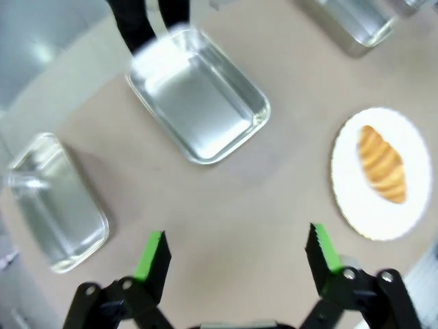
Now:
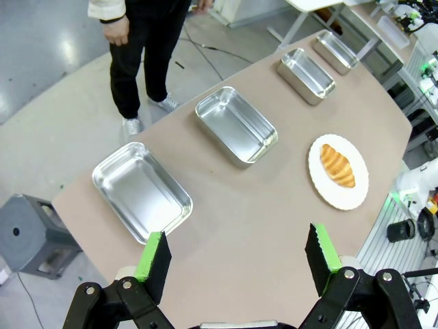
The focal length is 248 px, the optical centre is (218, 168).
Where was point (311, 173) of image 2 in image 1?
[334, 177]
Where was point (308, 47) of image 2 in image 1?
out of view
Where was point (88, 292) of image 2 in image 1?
on the gripper
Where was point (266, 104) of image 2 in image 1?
[271, 53]
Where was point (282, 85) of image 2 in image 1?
[305, 23]
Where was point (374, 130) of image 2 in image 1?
out of view
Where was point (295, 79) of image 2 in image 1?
[324, 17]
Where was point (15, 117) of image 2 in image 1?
[38, 79]
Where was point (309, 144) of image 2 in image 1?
[340, 124]
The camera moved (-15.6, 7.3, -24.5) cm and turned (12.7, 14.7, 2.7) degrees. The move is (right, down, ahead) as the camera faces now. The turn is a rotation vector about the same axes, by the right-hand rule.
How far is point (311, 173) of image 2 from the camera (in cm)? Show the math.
Match in image 1: (334, 177)
Lens distortion: too large to triangulate
Estimated depth ≈ 61.2 cm
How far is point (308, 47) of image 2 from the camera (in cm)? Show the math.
Match in image 1: out of view, so can't triangulate
Estimated depth ≈ 82.1 cm
